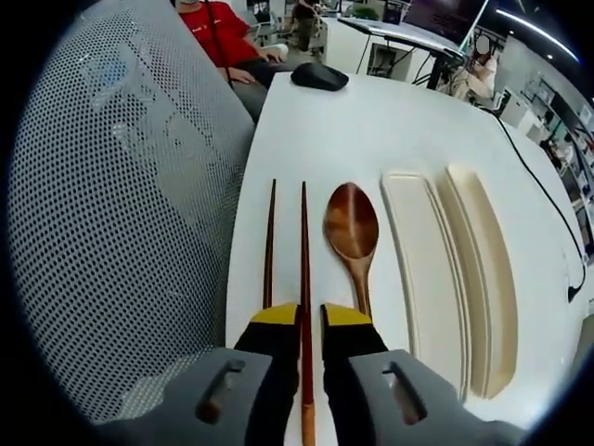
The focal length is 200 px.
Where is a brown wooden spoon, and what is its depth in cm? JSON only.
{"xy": [351, 223], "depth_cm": 13.9}
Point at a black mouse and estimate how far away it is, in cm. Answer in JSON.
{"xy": [320, 75], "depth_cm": 26.0}
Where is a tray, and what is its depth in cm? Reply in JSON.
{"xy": [422, 269], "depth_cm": 13.3}
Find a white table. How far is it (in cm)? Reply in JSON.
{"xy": [371, 121], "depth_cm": 22.7}
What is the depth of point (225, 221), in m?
0.168
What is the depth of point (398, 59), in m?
1.503
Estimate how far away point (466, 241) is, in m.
0.136
